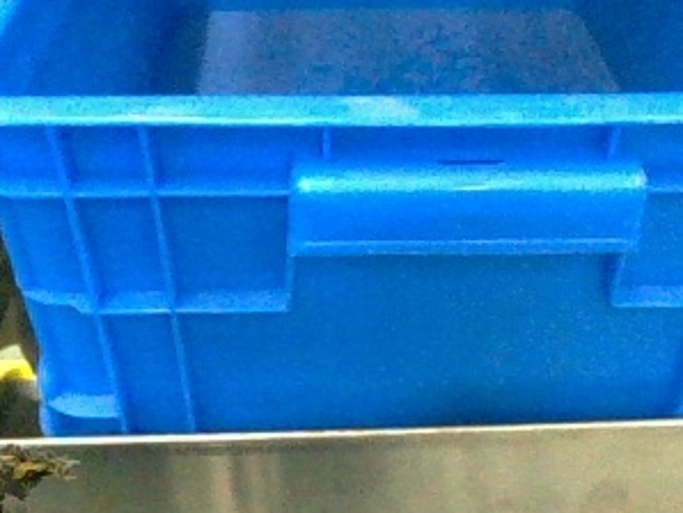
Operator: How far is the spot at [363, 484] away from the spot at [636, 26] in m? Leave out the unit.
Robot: 0.366
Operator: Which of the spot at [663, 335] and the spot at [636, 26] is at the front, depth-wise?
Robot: spot at [663, 335]
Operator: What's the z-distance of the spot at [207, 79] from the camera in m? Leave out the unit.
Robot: 0.620
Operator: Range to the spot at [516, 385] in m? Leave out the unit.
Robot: 0.352
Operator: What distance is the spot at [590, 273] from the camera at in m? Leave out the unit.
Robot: 0.315
